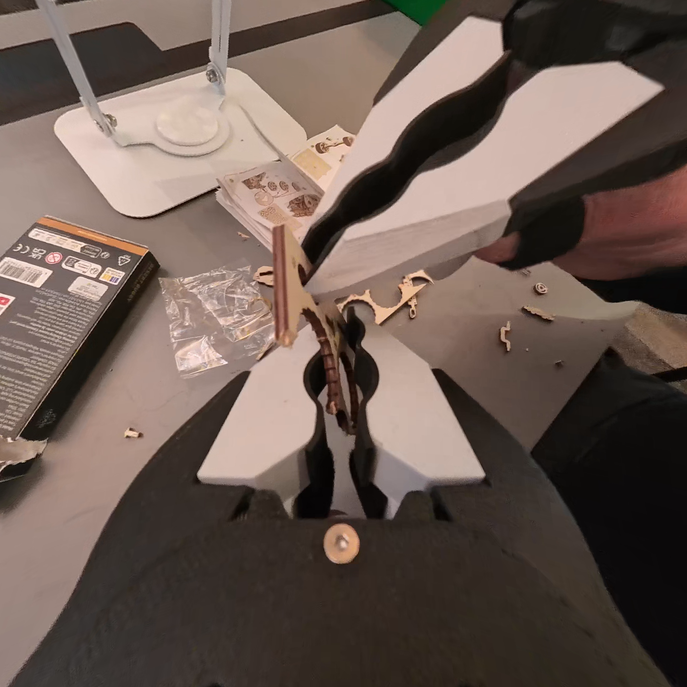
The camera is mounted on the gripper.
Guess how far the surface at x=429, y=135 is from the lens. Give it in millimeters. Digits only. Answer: 95
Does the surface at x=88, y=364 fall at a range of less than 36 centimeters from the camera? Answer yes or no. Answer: yes
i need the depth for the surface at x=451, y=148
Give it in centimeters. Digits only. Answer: 10.3
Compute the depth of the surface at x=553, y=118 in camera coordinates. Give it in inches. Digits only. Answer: 2.9
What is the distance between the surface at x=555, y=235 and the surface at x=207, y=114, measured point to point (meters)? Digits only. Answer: 0.389
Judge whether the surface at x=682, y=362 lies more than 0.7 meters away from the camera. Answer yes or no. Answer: yes
